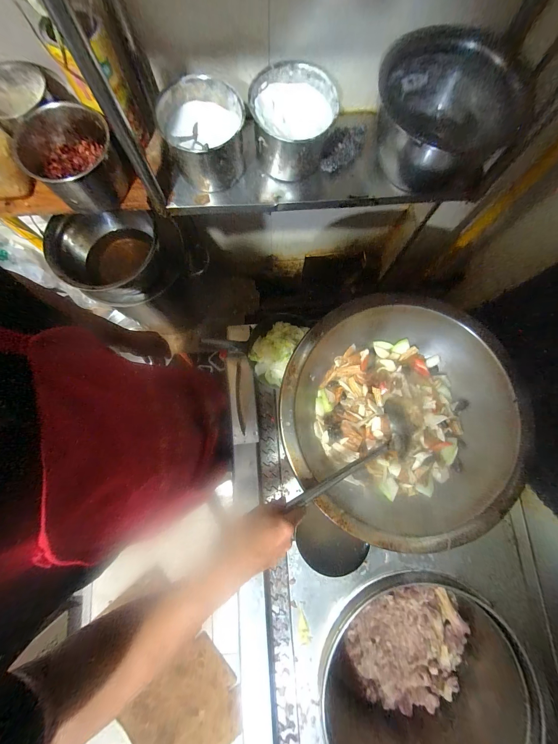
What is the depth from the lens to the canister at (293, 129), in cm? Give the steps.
Edges: (293, 60), (293, 182)
Real span across the view ≈ 27.4 cm
Span in the image = 182 - 60 = 122 px
Focal length ≈ 270 px
Depth = focal length × real span / span in the image = 270 × 27.4 / 122 = 60.6 cm
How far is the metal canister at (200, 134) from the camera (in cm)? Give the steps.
Edges: (204, 74), (205, 193)
Real span across the view ≈ 26.1 cm
Span in the image = √((205 - 204)² + (193 - 74)²) = 119 px
Depth = focal length × real span / span in the image = 270 × 26.1 / 119 = 59.2 cm
